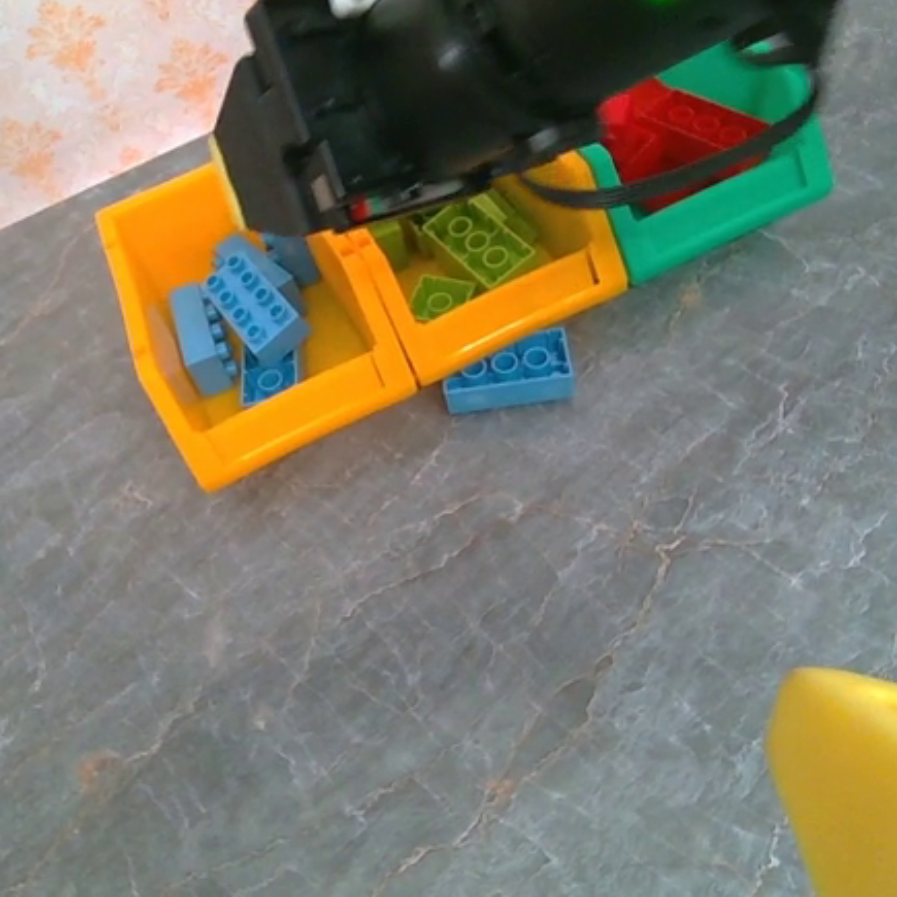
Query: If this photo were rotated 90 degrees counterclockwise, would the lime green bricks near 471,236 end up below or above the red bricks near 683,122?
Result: below
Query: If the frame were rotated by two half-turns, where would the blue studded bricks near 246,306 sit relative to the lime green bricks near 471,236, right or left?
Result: left
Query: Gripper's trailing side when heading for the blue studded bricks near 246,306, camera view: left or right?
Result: right
